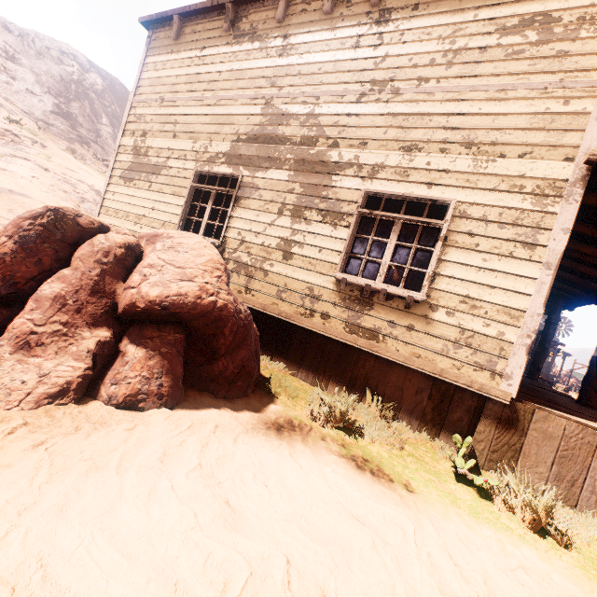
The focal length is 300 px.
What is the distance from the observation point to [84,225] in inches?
132

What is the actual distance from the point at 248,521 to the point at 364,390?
3.07 metres

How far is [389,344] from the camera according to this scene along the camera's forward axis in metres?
4.45

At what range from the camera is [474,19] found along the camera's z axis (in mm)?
4441

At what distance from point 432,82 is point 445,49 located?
0.50 metres

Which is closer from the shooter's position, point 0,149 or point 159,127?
point 159,127

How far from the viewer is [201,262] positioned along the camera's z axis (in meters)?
3.65

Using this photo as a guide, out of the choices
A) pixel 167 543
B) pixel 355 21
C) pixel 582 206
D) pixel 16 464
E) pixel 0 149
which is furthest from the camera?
pixel 0 149

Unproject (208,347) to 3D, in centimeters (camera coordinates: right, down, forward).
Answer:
(-103, 56, 343)

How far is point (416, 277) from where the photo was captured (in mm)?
4551

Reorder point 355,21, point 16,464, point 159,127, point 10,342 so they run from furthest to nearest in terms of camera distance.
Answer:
point 159,127
point 355,21
point 10,342
point 16,464

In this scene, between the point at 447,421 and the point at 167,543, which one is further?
the point at 447,421

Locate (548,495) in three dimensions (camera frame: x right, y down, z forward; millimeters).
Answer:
(2237, 1769, 2676)

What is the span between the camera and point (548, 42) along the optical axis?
4.00 meters

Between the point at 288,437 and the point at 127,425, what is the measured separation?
1.51 meters

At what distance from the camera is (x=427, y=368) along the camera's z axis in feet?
13.4

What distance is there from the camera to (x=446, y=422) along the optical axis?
4.11m

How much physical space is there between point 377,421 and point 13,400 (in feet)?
12.2

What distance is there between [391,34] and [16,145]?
2527cm

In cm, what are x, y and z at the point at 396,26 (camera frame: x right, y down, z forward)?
(164, -454, 498)

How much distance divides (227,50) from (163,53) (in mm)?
2319

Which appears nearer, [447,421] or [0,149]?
[447,421]

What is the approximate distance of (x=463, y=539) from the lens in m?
2.35
